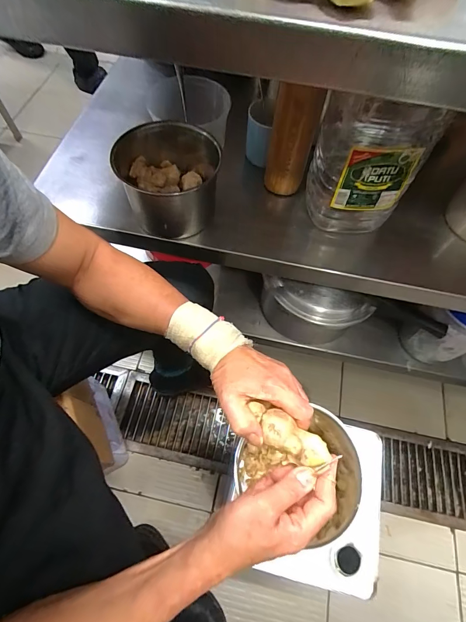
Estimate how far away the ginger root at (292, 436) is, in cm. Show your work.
Opposite edges: (247, 403), (329, 463)
Physical size: about 11.1 cm
Size in the image = sqrt((329 - 247)^2 + (463 - 403)^2) = 102 px
Focal length: about 320 px
Depth = focal length * physical size / size in the image = 320 * 11.1 / 102 = 34.8 cm
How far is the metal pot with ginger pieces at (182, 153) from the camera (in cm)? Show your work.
Opposite edges: (165, 120), (165, 238)
Physical size: about 19.1 cm
Size in the image = 238 - 120 = 118 px
Depth = focal length * physical size / size in the image = 320 * 19.1 / 118 = 51.8 cm
